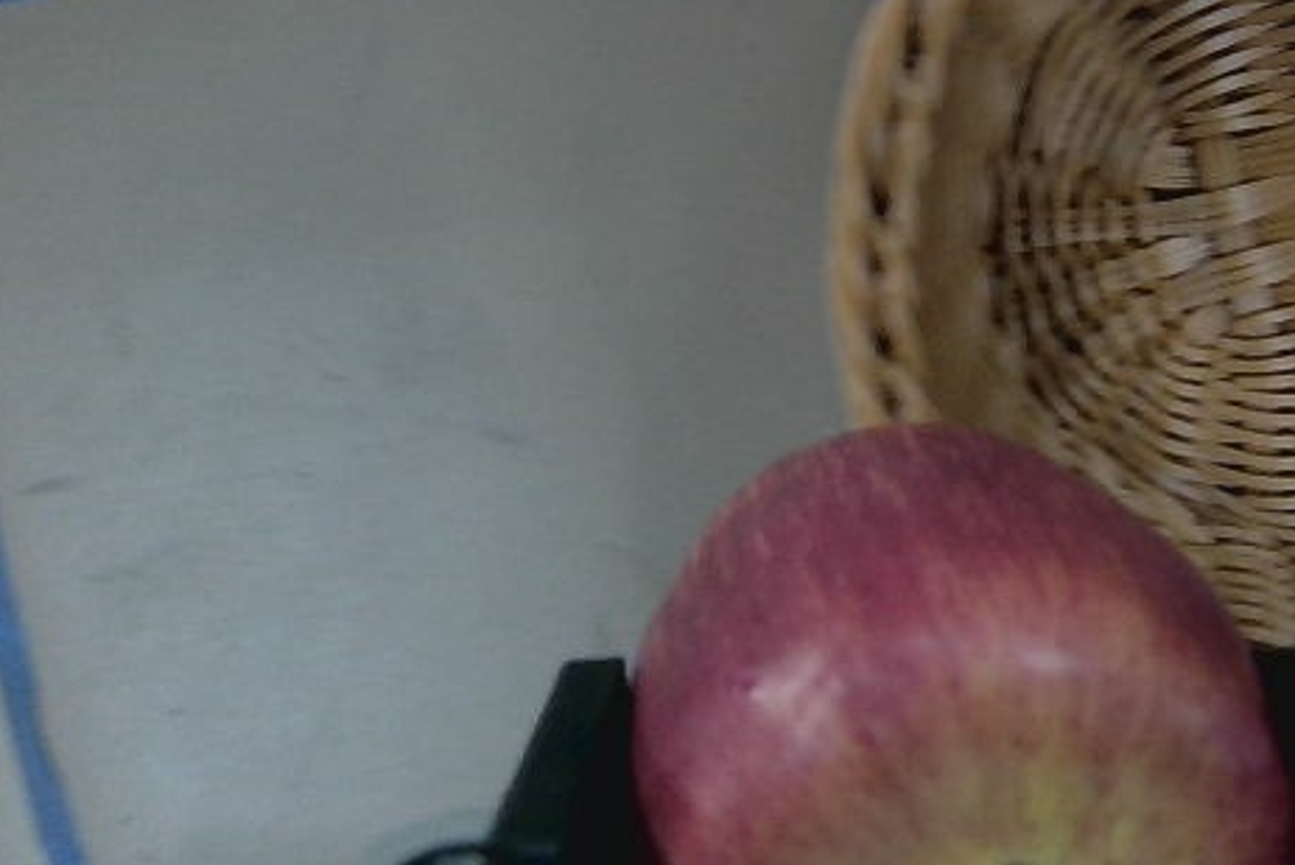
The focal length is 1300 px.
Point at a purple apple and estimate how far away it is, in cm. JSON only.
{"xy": [932, 684], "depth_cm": 12.3}
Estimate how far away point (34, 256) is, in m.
0.301
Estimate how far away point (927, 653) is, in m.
0.124
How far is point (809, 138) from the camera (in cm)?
30.3
